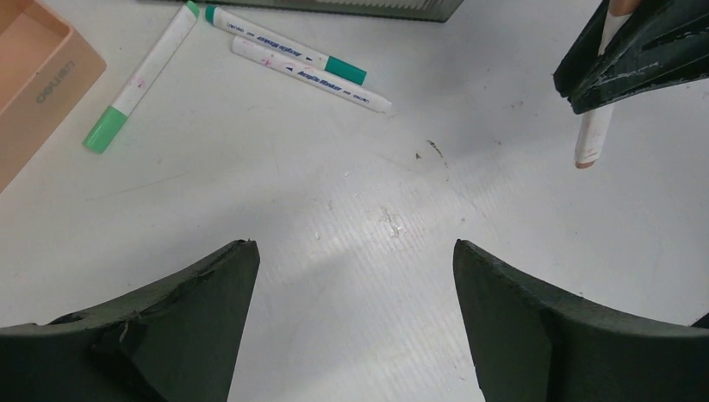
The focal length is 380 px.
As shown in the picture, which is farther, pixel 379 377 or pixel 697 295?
pixel 697 295

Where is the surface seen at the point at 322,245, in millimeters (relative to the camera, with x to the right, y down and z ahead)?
(-23, 32, 267)

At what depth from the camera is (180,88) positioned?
0.26 m

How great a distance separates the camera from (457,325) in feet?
0.91

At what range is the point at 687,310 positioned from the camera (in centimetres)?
31.8

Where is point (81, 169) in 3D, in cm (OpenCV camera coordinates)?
(-17.9, -2.1, 24.4)

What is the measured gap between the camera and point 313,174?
10.75 inches

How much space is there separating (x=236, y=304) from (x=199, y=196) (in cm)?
15.1

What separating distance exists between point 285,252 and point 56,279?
143 millimetres

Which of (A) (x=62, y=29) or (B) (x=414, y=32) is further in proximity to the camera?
(B) (x=414, y=32)

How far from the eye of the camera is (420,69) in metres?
0.30

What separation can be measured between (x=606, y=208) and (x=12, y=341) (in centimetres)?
37.4

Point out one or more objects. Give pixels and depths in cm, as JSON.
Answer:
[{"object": "green-capped marker", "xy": [142, 74], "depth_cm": 25.1}]

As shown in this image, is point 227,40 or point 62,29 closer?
point 62,29

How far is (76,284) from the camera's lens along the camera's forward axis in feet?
0.77

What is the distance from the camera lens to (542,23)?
0.33 metres

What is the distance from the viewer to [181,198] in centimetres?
25.4

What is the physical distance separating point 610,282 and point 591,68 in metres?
0.22
